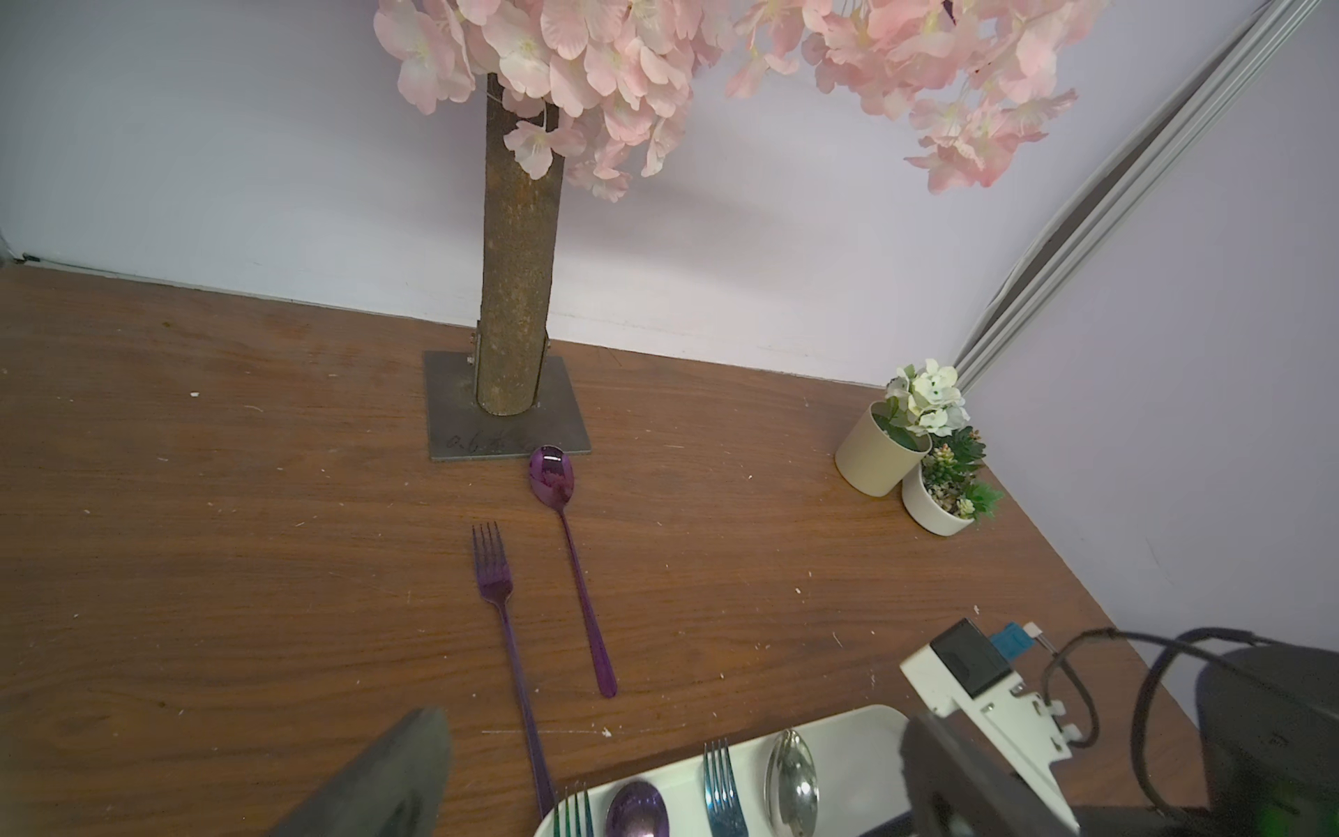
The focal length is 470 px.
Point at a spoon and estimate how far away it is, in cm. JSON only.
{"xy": [792, 774], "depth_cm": 33.1}
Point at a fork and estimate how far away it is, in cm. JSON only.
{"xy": [490, 556], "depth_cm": 38.5}
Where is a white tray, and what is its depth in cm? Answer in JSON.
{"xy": [853, 742], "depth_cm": 38.6}
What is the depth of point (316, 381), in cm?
44.9
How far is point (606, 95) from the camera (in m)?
0.238
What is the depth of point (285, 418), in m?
0.412
